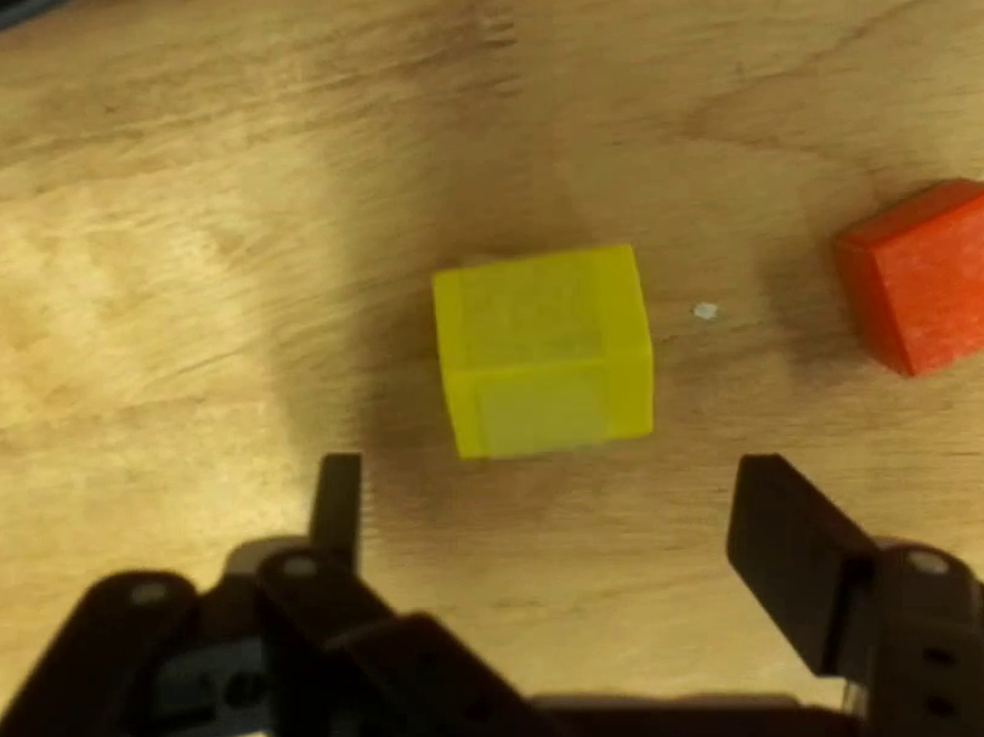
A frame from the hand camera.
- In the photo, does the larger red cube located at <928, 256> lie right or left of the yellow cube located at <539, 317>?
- right
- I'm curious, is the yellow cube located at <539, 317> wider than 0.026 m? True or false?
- true
